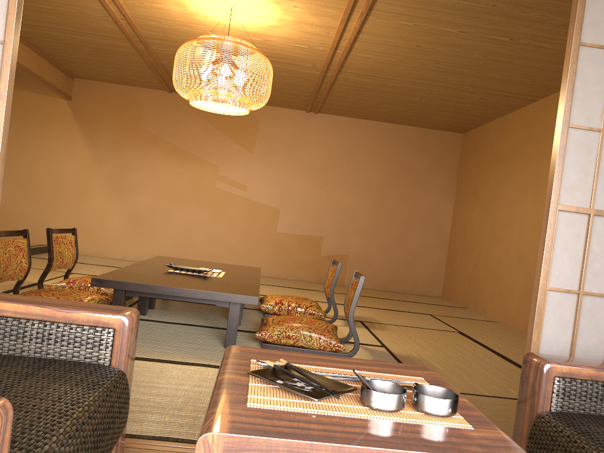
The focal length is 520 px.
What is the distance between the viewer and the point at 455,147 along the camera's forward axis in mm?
7885

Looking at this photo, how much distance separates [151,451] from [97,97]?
6.79 meters

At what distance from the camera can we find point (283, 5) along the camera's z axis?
160 inches

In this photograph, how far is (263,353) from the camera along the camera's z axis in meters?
1.26

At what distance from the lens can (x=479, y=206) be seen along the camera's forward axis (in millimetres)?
6935

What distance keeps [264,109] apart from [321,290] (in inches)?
110

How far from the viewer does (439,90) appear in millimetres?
5814

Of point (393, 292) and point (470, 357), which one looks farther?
point (393, 292)

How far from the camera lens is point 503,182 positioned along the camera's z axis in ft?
20.8

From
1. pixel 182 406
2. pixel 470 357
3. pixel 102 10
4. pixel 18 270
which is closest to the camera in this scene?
pixel 182 406

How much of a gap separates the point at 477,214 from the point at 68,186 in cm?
573

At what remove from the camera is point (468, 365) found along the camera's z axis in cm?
363

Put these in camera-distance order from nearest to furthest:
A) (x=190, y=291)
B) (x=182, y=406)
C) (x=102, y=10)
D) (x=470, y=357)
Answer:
(x=182, y=406), (x=190, y=291), (x=470, y=357), (x=102, y=10)

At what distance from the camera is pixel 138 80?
7.12 m

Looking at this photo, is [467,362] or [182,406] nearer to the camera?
[182,406]

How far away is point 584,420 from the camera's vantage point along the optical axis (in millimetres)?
1361

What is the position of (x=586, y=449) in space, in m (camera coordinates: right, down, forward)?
(0.65, 0.49, 1.21)

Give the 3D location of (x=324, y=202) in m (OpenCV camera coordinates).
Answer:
(0.34, -0.52, 7.77)

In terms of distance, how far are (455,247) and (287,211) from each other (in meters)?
2.51

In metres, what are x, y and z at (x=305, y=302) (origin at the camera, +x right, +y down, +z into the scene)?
(0.03, 0.57, 4.58)

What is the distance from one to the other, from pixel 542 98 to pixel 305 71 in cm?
257

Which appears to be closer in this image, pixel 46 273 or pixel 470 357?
pixel 470 357

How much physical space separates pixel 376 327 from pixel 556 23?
278cm
